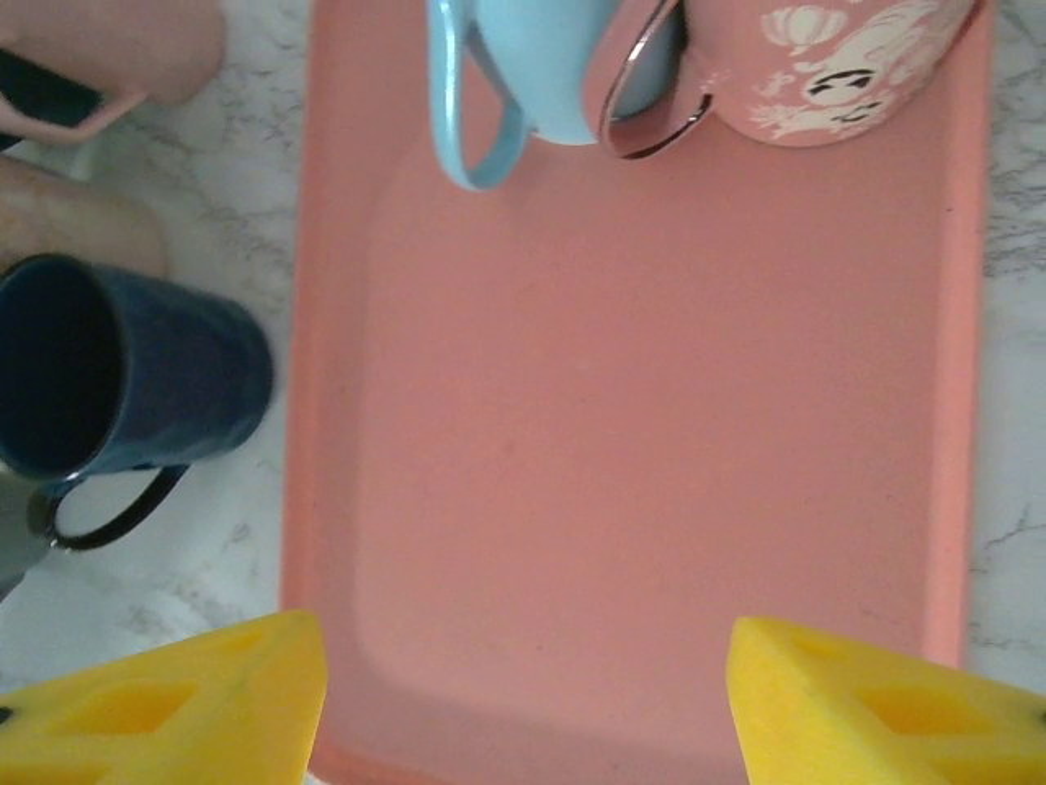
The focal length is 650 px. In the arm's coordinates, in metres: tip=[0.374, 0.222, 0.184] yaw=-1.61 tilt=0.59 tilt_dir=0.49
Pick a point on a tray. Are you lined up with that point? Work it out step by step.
Tray: pixel (656, 426)
Spot straight below the gripper: (668, 521)
Offset right in the picture ≈ -0.003 m
Offset up in the picture ≈ 0.037 m
Picture right, in the arm's axes = (cos(yaw), sin(yaw)) = (cos(-1.61), sin(-1.61)) = (-0.039, -0.999)
Picture up, in the arm's axes = (-sin(yaw), cos(yaw)) = (0.999, -0.039)
Move = offset right * picture right + offset up * picture up = -0.003 * (-0.039, -0.999) + 0.037 * (0.999, -0.039) = (0.037, 0.002) m
Goal = tip + move = (0.374, 0.222) + (0.037, 0.002) = (0.411, 0.224) m
Length of the move = sqrt(0.037^2 + 0.002^2) = 0.037 m
Lined up (within 0.02 m)? 0.037 >= 0.02, so no
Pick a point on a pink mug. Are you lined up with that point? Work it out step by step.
Pink mug: pixel (816, 64)
Spot straight below the gripper: (668, 521)
Offset right in the picture ≈ 0.052 m
Offset up in the picture ≈ 0.134 m
Picture right, in the arm's axes = (cos(yaw), sin(yaw)) = (cos(-1.61), sin(-1.61)) = (-0.039, -0.999)
Picture up, in the arm's axes = (-sin(yaw), cos(yaw)) = (0.999, -0.039)
Move = offset right * picture right + offset up * picture up = 0.052 * (-0.039, -0.999) + 0.134 * (0.999, -0.039) = (0.132, -0.057) m
Goal = tip + move = (0.374, 0.222) + (0.132, -0.057) = (0.506, 0.165) m
Length of the move = sqrt(0.132^2 + (-0.057)^2) = 0.144 m
Lined up (within 0.02 m)? 0.144 >= 0.02, so no
